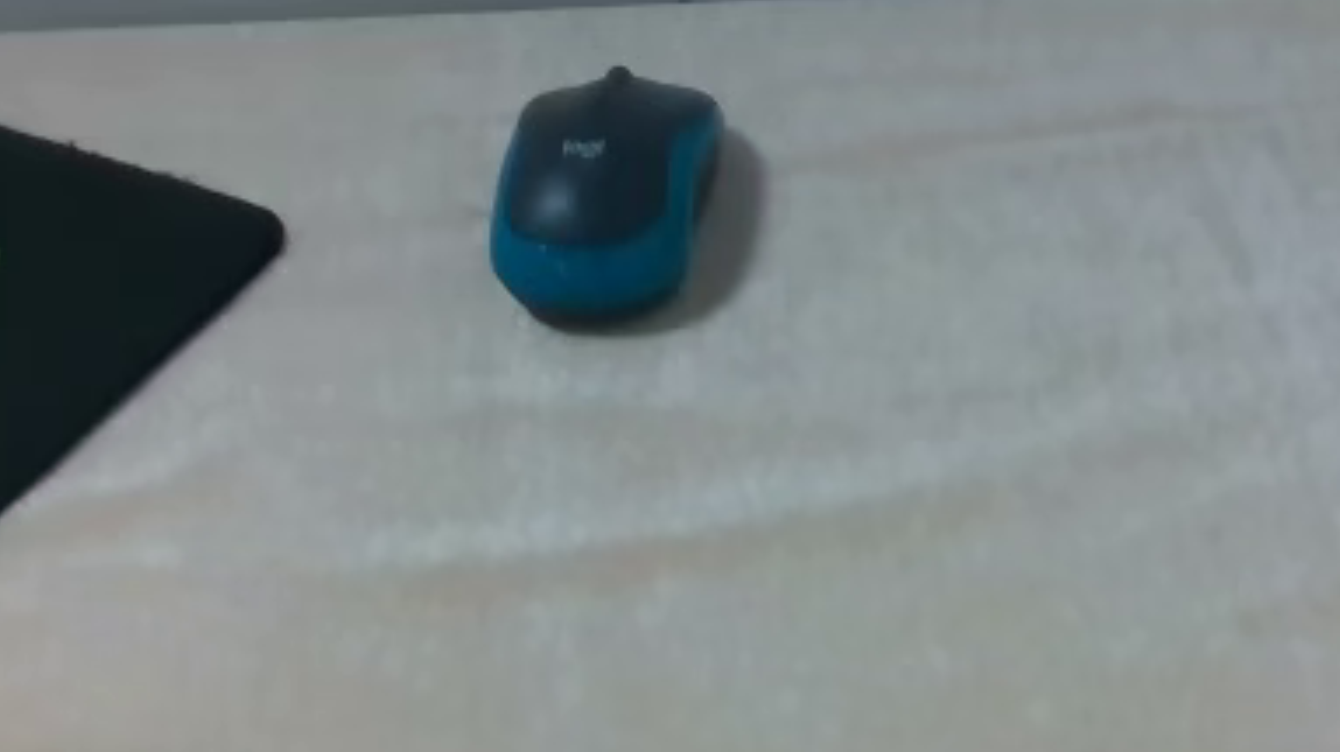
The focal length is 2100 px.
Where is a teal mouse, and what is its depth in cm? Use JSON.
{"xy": [603, 190], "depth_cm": 54.7}
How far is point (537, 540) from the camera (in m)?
0.513
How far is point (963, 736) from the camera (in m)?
0.460
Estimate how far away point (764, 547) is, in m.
0.505
